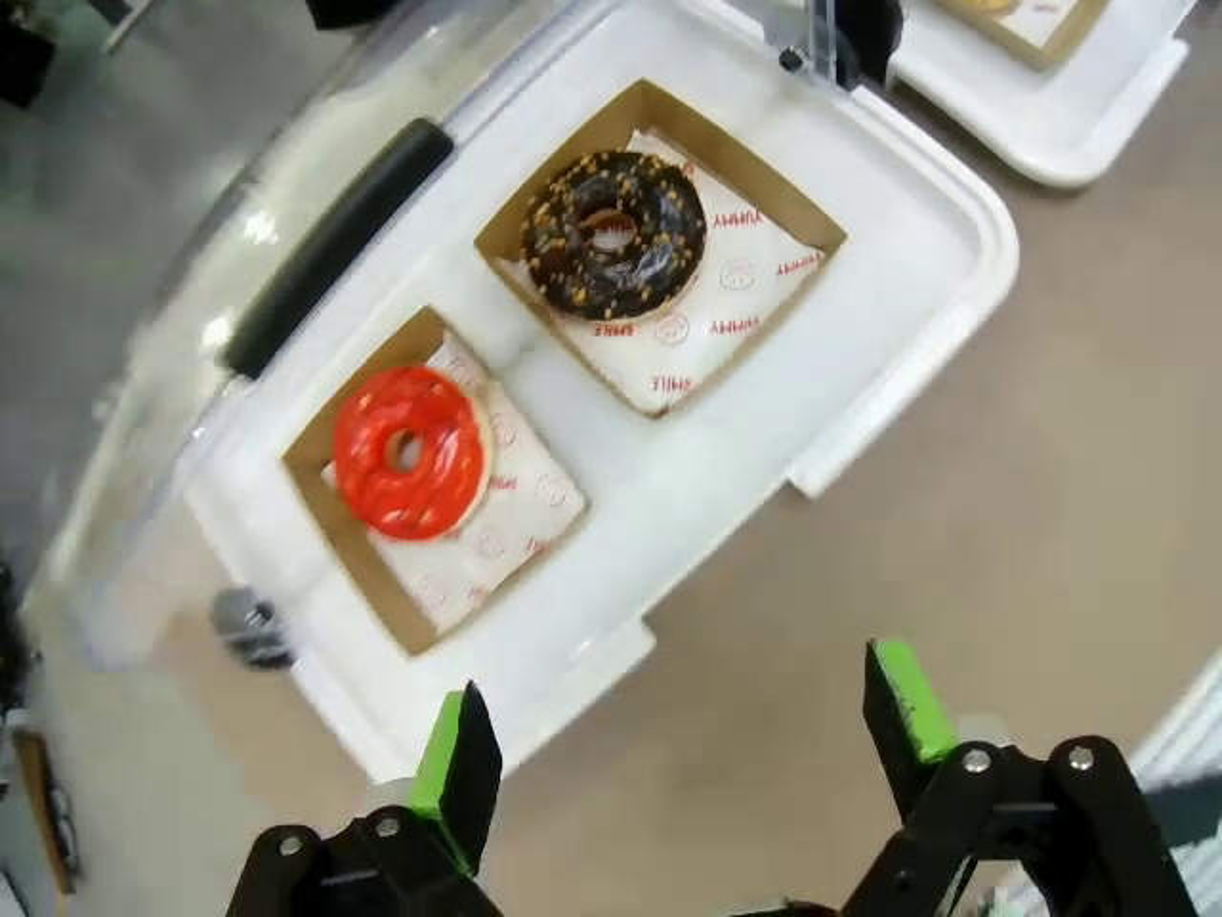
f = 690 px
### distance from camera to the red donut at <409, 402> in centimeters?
34.5

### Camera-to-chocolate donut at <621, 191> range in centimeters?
32.3

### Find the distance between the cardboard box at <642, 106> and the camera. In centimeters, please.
33.4

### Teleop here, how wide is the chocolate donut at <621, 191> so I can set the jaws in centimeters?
9.0

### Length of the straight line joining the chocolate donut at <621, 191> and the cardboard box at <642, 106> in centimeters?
5.9

